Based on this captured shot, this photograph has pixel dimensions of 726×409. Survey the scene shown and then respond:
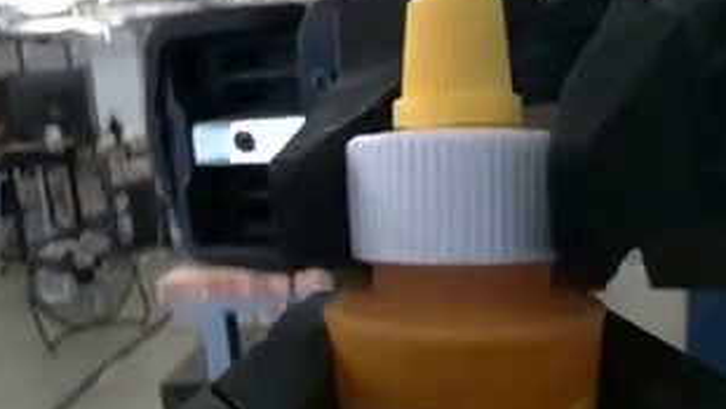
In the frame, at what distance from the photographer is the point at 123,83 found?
5471mm

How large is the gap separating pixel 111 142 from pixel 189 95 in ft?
18.16

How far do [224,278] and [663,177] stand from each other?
4.754ft

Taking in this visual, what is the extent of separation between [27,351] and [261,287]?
285.8cm

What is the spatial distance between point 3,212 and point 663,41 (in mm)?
5820

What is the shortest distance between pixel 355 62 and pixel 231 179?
61 mm

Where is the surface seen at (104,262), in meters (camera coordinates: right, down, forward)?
(-1.580, 0.354, 4.757)

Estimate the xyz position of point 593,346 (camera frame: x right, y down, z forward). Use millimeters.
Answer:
(25, 15, 80)

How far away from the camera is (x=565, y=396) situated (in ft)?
0.25

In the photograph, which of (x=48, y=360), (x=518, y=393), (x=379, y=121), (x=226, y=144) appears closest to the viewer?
(x=518, y=393)

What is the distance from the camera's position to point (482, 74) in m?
0.08

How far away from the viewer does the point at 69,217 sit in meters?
5.37

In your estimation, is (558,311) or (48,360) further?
(48,360)

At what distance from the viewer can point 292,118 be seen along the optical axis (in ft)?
0.58

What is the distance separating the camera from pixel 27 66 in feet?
17.63

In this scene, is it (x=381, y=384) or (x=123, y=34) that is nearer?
(x=381, y=384)

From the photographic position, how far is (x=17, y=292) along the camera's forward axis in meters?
5.04

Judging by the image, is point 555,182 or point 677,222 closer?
point 555,182

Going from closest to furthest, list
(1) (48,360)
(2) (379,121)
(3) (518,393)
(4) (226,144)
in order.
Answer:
(3) (518,393) < (2) (379,121) < (4) (226,144) < (1) (48,360)

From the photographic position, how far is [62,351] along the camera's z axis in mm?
3817

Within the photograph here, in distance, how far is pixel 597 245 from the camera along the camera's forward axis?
0.08 m

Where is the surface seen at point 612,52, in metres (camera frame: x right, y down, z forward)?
(0.032, -0.020, 0.097)
